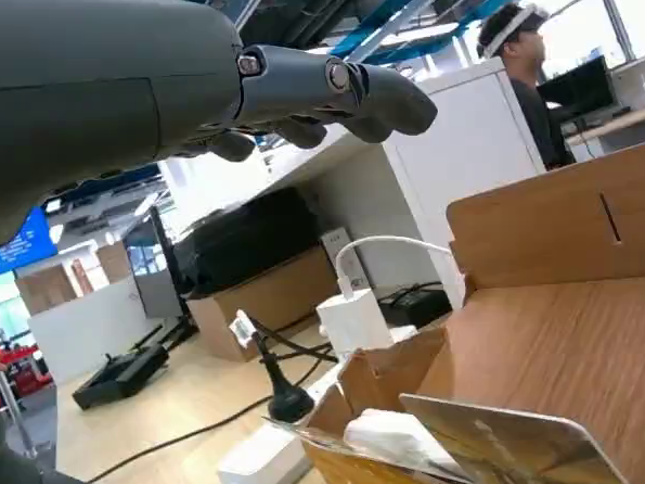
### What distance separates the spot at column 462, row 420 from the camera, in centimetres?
11.4 cm.

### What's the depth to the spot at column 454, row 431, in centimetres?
12.1 cm.

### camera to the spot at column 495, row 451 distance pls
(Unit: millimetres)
114 mm.

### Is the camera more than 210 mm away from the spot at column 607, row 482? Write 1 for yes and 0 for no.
0

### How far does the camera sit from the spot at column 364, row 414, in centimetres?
25.2 cm.

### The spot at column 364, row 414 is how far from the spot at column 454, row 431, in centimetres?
13.9 cm.

